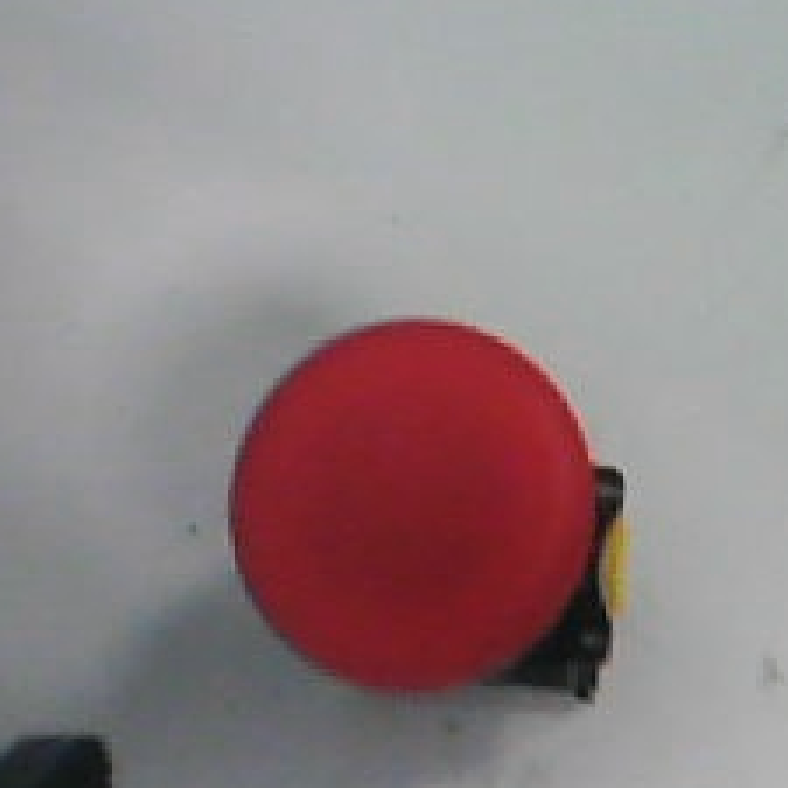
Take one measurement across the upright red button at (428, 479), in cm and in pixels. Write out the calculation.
Physical size ≈ 4.0 cm
Opposite edges: (424, 692), (431, 320)
Size in the image = √((431 - 424)² + (692 - 320)²) = 372 px
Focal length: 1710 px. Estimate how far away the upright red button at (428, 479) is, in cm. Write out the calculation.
Depth = focal length × physical size / size in the image = 1710 × 4.0 / 372 = 18.4 cm
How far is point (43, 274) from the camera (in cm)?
26.9
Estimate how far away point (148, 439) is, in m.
0.262
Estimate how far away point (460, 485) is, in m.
0.184
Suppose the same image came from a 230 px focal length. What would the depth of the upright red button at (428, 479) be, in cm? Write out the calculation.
Depth = focal length × physical size / size in the image = 230 × 4.0 / 372 = 2.5 cm
